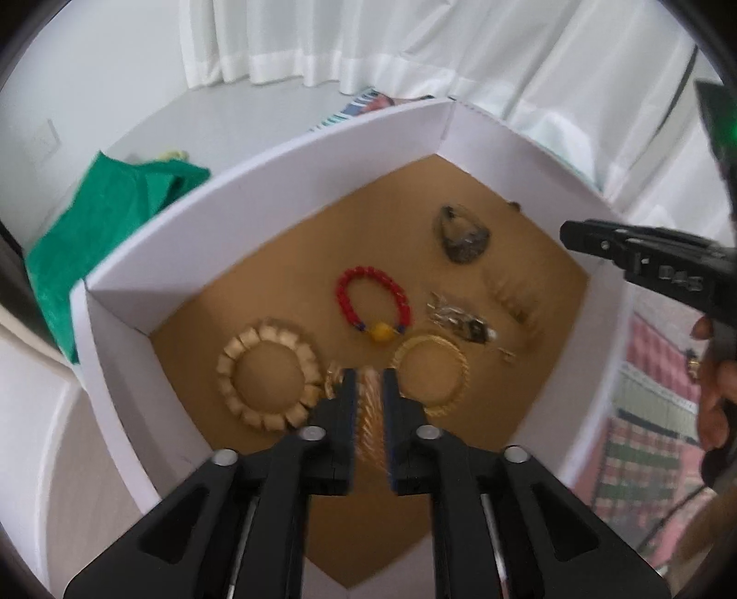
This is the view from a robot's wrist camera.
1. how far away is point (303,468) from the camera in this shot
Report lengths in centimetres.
~6cm
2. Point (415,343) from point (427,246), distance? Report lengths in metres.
~0.11m
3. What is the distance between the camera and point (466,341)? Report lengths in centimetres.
~24cm
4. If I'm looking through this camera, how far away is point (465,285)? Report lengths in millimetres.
~267mm
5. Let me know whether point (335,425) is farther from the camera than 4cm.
yes
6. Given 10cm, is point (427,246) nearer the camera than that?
no
